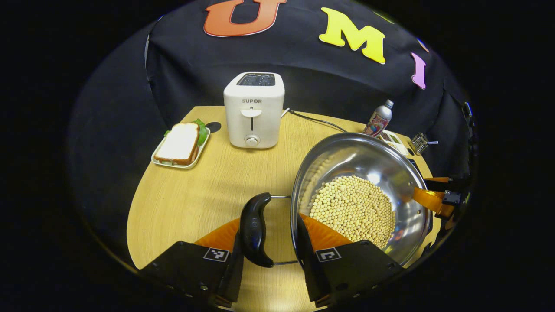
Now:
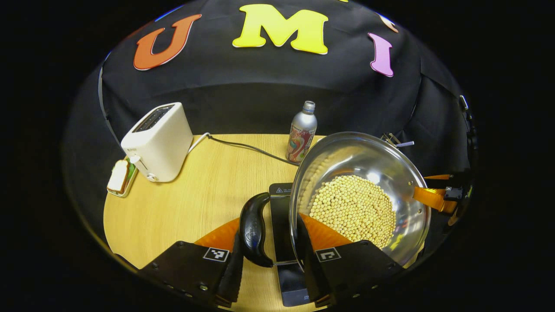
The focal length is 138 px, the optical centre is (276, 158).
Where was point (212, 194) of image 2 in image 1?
hidden
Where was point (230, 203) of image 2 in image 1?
hidden
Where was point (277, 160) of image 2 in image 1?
hidden
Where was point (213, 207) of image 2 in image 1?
hidden
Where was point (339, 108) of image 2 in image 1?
hidden
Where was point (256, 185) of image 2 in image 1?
hidden
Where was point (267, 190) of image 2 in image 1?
hidden
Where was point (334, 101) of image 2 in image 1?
hidden
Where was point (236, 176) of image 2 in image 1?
hidden
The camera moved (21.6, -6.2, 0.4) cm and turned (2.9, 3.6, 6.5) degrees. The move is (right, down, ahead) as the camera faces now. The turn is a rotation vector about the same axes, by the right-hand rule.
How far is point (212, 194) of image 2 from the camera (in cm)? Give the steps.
Same point in image 1: hidden, so can't triangulate
Depth by eye: about 29.7 cm
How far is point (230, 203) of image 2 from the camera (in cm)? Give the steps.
Same point in image 1: hidden, so can't triangulate
Depth by eye: about 28.5 cm
